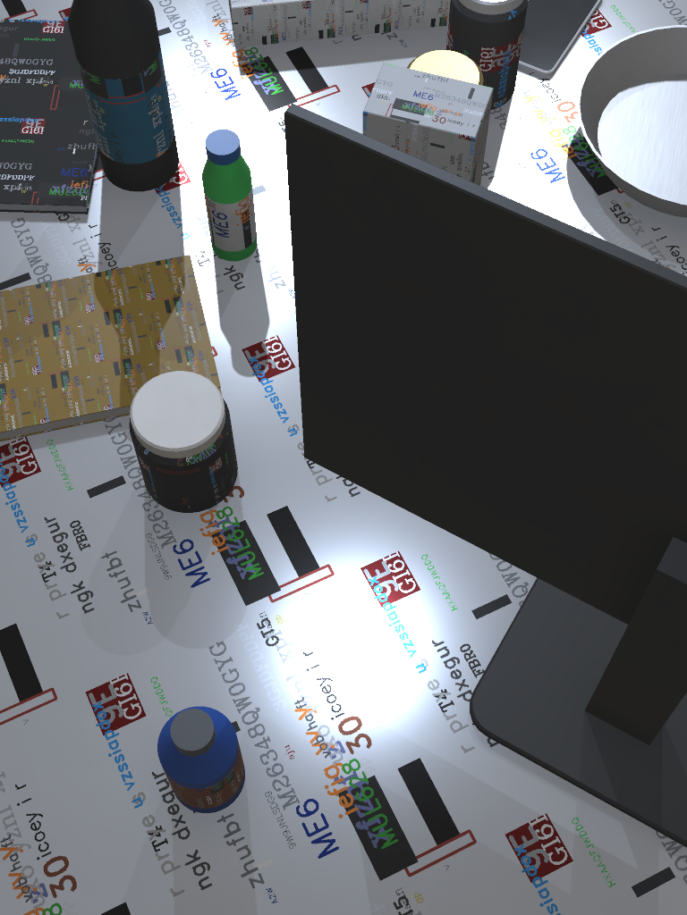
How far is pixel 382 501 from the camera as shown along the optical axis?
111.7 cm

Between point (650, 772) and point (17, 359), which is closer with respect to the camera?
point (650, 772)

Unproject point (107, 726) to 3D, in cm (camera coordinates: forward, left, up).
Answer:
(102.1, 18.5, -21.2)

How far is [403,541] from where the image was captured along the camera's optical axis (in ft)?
3.603

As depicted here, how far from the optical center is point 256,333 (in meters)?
1.201

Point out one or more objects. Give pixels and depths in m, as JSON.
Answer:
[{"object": "jar", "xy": [183, 441], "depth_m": 1.020}]

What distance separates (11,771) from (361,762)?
0.271m

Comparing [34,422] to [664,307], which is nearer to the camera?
[664,307]

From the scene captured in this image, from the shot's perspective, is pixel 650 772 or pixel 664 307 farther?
pixel 650 772

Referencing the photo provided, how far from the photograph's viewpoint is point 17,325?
46.76 inches

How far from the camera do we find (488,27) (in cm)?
123.0

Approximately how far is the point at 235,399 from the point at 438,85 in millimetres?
331

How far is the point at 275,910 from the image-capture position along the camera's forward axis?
0.953m

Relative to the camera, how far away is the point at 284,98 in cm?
134.4

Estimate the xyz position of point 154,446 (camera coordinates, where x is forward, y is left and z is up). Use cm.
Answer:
(102.0, 14.8, 0.9)

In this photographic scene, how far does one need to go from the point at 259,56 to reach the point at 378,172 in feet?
2.519

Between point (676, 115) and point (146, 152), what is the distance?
538 millimetres

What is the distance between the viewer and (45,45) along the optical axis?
1.364m
